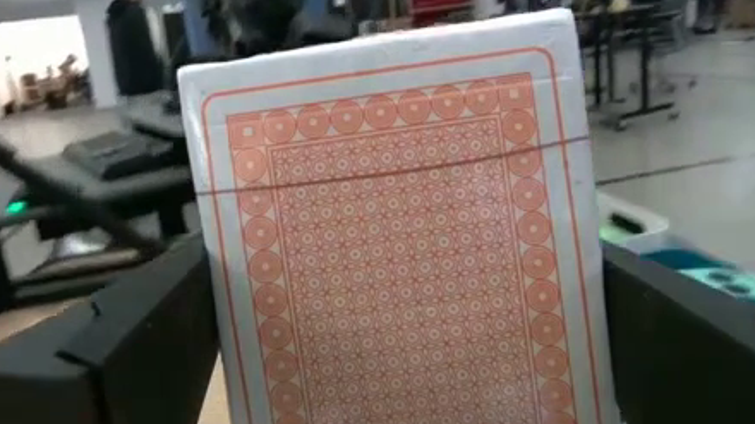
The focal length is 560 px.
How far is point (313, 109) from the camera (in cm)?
9.3
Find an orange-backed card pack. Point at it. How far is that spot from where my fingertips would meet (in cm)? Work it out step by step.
Where the fingertips would meet: at (408, 256), depth ≈ 10.9 cm
Orange-backed card pack: at (392, 158), depth ≈ 9.3 cm
Forward = object depth − fingertip depth = 9.3 − 10.9 = -1.6 cm
Right of the fingertips ≈ -0.4 cm
Down from the fingertips ≈ -1.9 cm
Distance = √(forward² + right² + down²) = √((-1.6)² + (-0.4)² + (-1.9)²) = 2.5 cm
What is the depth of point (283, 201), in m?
0.09
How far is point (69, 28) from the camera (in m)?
4.95
